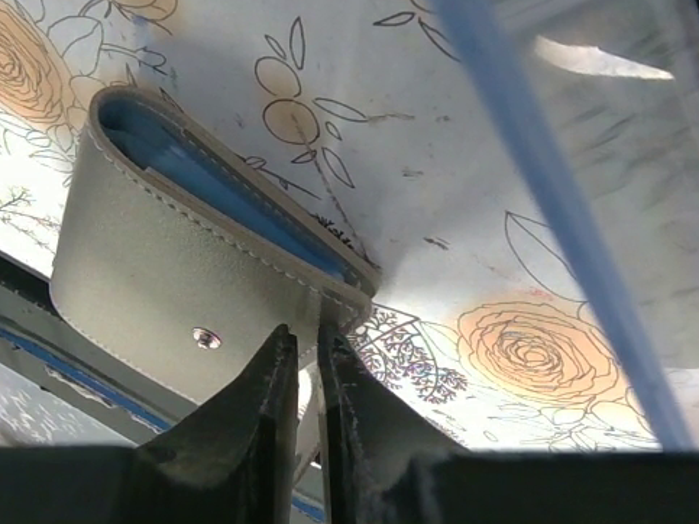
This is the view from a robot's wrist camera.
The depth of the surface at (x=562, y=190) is 0.110m.
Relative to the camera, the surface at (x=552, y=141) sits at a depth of 0.104m.
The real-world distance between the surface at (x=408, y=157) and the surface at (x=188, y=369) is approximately 0.103m.
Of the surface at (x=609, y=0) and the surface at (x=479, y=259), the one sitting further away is the surface at (x=479, y=259).
